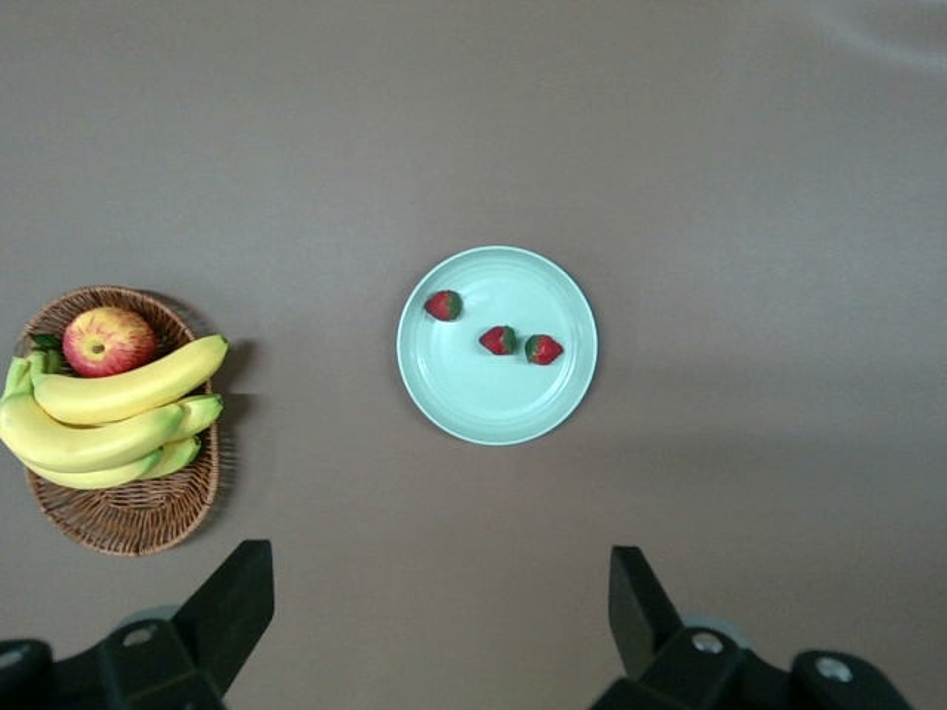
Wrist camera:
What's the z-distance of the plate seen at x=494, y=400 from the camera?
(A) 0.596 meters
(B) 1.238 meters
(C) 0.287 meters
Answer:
(A) 0.596 meters
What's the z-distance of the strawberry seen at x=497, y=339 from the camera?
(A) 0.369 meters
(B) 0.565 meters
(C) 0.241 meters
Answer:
(B) 0.565 meters
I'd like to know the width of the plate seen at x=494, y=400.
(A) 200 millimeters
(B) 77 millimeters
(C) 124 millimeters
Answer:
(A) 200 millimeters
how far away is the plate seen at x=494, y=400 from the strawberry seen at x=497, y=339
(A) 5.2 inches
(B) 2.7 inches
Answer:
(B) 2.7 inches
